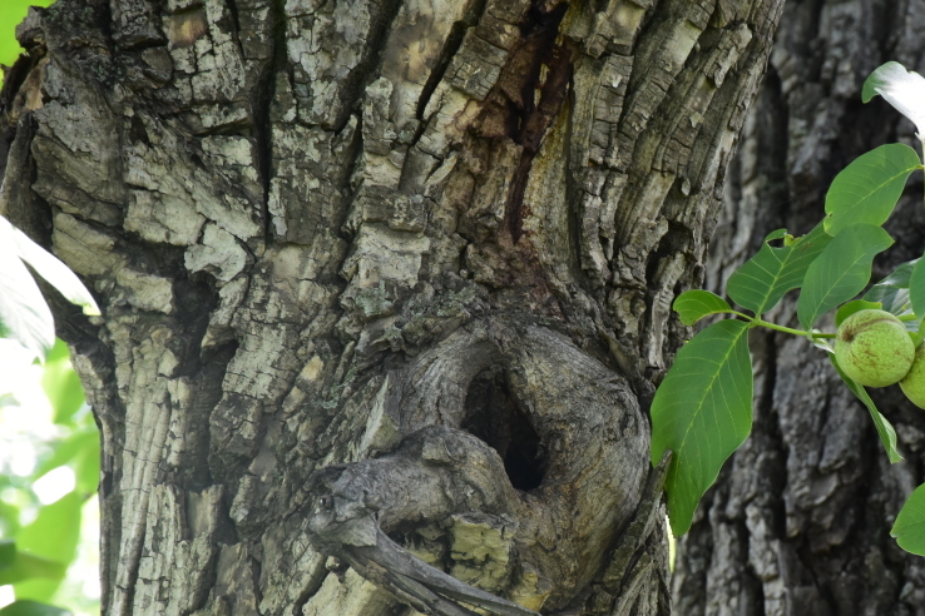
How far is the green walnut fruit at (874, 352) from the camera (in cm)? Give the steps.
Edge pixels: (833, 348), (915, 348)
True span ≈ 4.5 cm
Span in pixels = 915 - 833 = 82 px
Focal length ≈ 14780 px
Distance from the camera = focal length × true span / span in pixels = 14780 × 4.5 / 82 = 811.1 cm
